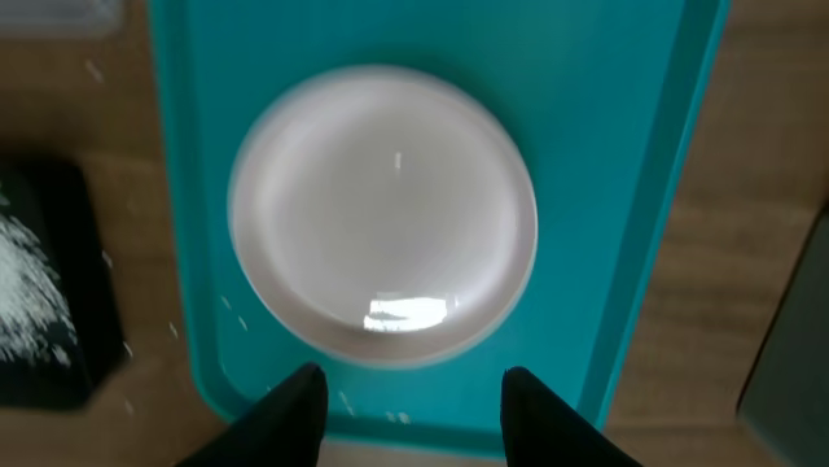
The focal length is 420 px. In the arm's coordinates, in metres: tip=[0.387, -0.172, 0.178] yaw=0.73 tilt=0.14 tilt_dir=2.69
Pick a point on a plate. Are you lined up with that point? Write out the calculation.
Plate: pixel (384, 221)
Where the gripper would land: (430, 201)
Gap right in the image ≈ -0.029 m
Gap up in the image ≈ -0.013 m
Image right, in the arm's axes = (cos(yaw), sin(yaw)) = (cos(0.73), sin(0.73)) = (0.745, 0.667)
Image up, in the arm's axes = (-sin(yaw), cos(yaw)) = (-0.667, 0.745)
Move = gap right × image right + gap up × image up = -0.029 × (0.745, 0.667) + (-0.013) × (-0.667, 0.745) = (-0.013, -0.029) m
Target = tip + move = (0.387, -0.172) + (-0.013, -0.029) = (0.374, -0.201) m
Length of the move = √((-0.013)² + (-0.029)²) = 0.032 m
Lined up (within 0.02 m)? 0.032 ≥ 0.02, so no
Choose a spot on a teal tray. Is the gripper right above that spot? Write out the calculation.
Teal tray: pixel (586, 70)
Where the gripper would land: (430, 201)
Gap right in the image ≈ 0.084 m
Gap up in the image ≈ 0.076 m
Image right, in the arm's axes = (cos(yaw), sin(yaw)) = (cos(0.73), sin(0.73)) = (0.745, 0.667)
Image up, in the arm's axes = (-sin(yaw), cos(yaw)) = (-0.667, 0.745)
Move = gap right × image right + gap up × image up = 0.084 × (0.745, 0.667) + 0.076 × (-0.667, 0.745) = (0.012, 0.113) m
Target = tip + move = (0.387, -0.172) + (0.012, 0.113) = (0.399, -0.059) m
Length of the move = √(0.012² + 0.113²) = 0.114 m
Lined up (within 0.02 m)? 0.114 ≥ 0.02, so no
